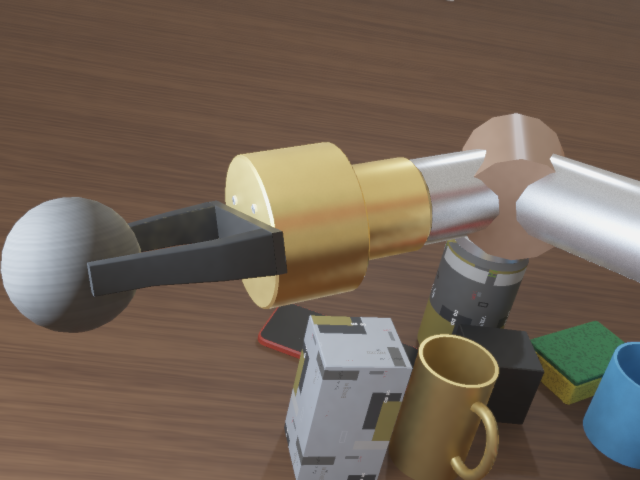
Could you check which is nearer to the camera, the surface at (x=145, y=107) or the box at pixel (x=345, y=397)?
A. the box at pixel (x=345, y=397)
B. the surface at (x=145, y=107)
A.
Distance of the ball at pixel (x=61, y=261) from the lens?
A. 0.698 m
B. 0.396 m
B.
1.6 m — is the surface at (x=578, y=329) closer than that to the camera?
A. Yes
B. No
A.
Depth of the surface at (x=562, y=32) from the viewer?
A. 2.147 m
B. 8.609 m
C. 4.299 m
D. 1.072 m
A.
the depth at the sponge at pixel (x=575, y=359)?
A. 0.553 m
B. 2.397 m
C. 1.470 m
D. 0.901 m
D.
